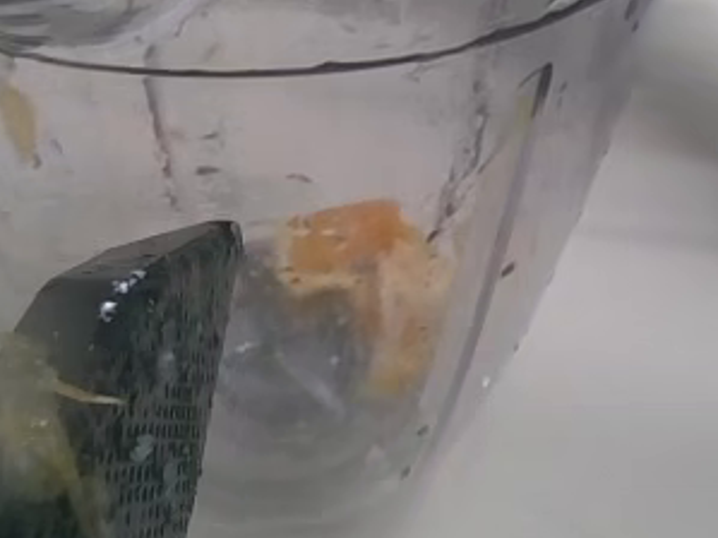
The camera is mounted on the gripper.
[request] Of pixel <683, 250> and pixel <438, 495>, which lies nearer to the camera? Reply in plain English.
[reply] Of pixel <683, 250> and pixel <438, 495>, nearest the camera position is pixel <438, 495>.
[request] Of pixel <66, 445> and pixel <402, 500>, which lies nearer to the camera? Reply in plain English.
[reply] Of pixel <66, 445> and pixel <402, 500>, nearest the camera position is pixel <66, 445>.
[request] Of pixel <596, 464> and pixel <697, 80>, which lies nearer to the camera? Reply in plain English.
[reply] Of pixel <596, 464> and pixel <697, 80>, nearest the camera position is pixel <596, 464>.
